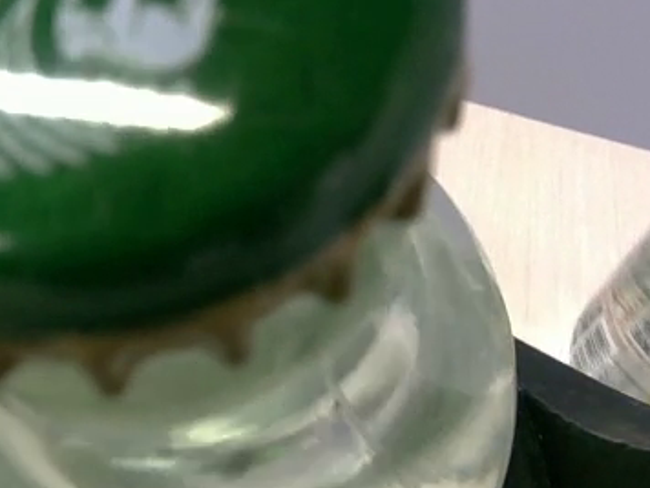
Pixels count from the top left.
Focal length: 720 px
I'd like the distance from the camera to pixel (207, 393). Around 5.4 cm.
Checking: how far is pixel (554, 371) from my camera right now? 9.5 cm from the camera.
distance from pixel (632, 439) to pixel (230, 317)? About 3.9 cm.
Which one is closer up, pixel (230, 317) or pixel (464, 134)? Closer: pixel (230, 317)
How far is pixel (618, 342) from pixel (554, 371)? About 17.4 cm.
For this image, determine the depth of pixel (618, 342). 25.3 cm from the camera.
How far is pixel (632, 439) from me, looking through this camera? Somewhere near 6.7 cm.
